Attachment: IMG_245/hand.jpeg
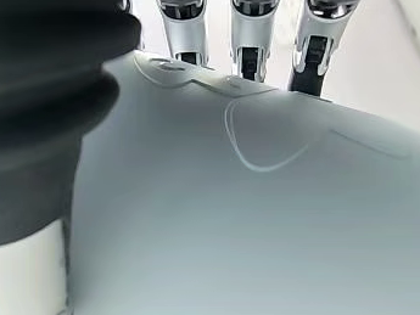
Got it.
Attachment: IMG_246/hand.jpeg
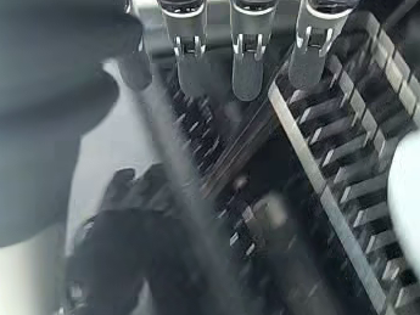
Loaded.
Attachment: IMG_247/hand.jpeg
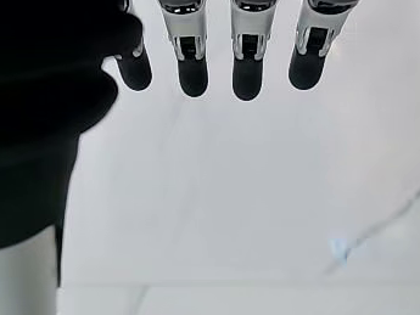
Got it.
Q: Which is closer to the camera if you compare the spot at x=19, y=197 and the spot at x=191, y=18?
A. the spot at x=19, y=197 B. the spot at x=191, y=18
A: A. the spot at x=19, y=197
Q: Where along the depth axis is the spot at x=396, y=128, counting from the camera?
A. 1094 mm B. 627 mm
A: B. 627 mm
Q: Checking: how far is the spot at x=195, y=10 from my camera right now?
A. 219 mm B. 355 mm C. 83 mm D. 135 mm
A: D. 135 mm
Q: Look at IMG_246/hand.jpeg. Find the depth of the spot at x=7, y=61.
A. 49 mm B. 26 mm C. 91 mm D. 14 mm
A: A. 49 mm
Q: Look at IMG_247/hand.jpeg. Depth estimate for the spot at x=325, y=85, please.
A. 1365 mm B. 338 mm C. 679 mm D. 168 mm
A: C. 679 mm
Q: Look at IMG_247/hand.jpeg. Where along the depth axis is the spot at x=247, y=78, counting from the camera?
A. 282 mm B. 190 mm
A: B. 190 mm
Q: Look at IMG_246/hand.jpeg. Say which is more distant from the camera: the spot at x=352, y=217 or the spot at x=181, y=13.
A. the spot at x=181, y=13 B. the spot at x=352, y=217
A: B. the spot at x=352, y=217
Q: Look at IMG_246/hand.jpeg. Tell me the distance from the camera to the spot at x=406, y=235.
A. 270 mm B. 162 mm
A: B. 162 mm
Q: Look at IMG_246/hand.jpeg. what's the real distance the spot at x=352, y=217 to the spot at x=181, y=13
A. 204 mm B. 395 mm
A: A. 204 mm
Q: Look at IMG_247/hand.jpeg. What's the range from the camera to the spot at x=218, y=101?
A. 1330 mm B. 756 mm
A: B. 756 mm
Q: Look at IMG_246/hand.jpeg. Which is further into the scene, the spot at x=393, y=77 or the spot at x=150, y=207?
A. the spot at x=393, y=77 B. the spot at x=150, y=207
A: A. the spot at x=393, y=77
